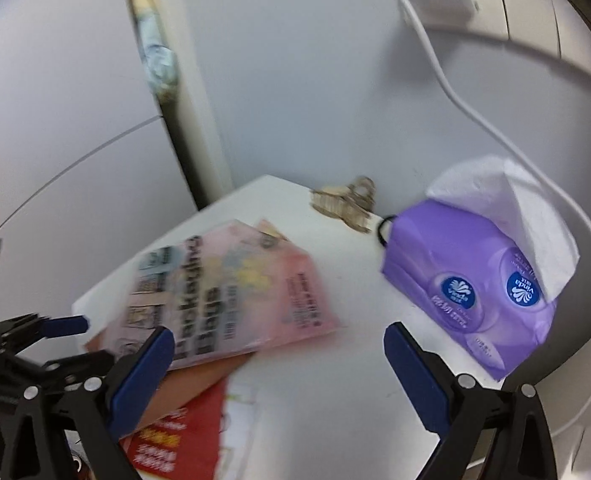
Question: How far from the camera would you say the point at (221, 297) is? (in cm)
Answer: I'd say 20.5 cm.

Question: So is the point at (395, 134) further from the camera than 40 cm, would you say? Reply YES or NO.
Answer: NO

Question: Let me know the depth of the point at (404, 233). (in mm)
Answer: Maybe 166 mm.

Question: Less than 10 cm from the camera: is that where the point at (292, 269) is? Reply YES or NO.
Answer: NO

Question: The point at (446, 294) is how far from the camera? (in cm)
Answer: 14.6 cm or so.

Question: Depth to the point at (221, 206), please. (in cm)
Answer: 33.9 cm from the camera.

